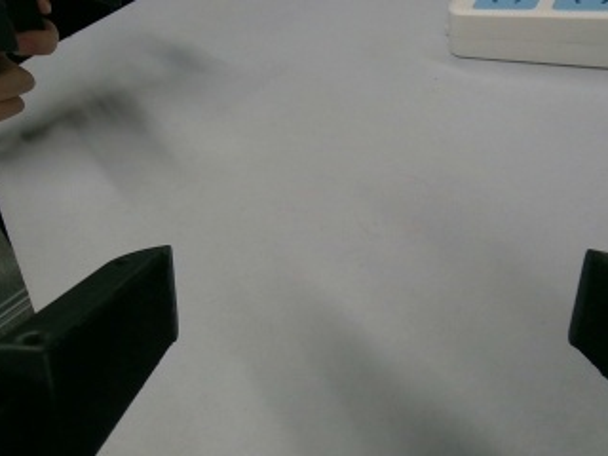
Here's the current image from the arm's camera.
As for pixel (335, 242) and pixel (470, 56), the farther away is pixel (470, 56).
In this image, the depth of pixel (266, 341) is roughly 178 millimeters.
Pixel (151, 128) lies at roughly 313 millimeters from the camera.
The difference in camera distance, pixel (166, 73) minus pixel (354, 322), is 190 millimeters.
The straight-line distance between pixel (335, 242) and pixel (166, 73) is 252 millimeters.
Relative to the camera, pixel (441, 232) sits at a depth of 182 millimeters.
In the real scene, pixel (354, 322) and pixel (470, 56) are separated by 182 millimeters, point to point.
